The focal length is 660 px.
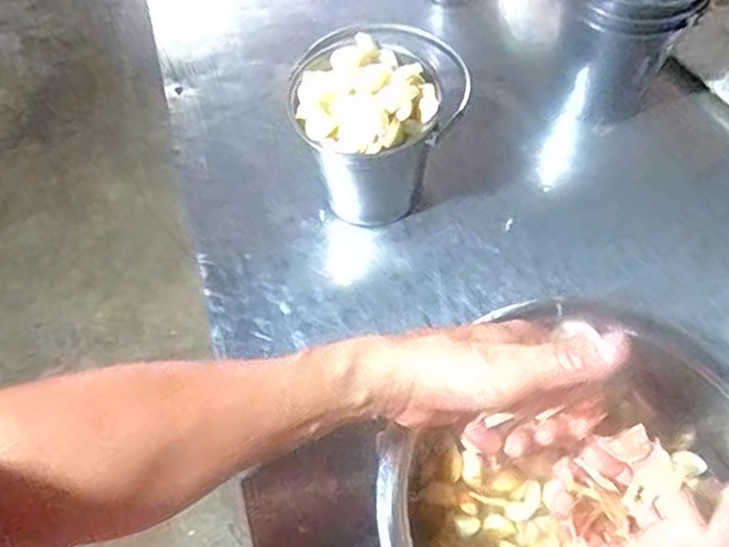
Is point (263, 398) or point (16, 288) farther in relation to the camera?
point (16, 288)

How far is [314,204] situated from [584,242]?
0.897 ft

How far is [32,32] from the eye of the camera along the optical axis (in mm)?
1737

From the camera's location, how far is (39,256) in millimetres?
1507

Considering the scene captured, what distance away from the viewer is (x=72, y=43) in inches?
67.89

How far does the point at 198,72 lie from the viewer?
2.516 ft

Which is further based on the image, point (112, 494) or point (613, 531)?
point (613, 531)

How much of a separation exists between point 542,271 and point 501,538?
26.3cm

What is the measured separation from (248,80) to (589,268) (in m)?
0.43

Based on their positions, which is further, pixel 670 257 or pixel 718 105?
pixel 718 105

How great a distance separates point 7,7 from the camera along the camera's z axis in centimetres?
173.6

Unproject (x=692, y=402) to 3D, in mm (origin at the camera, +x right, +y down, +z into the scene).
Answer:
(257, 102, 511)

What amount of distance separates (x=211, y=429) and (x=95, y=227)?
1317 mm

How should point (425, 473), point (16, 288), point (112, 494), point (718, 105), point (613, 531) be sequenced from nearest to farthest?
point (112, 494)
point (613, 531)
point (425, 473)
point (718, 105)
point (16, 288)

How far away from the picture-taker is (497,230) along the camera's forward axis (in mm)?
659

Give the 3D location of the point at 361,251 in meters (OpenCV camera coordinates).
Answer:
(-0.003, -0.022, 0.651)

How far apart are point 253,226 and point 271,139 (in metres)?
0.11

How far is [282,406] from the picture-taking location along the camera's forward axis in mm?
365

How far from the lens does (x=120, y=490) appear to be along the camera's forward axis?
1.135ft

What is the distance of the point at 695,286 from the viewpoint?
62.6cm

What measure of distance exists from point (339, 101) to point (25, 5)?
1.56 meters

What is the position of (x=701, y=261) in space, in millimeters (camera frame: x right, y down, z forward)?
(330, -12, 635)

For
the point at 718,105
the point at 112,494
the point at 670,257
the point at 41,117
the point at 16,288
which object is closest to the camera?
the point at 112,494
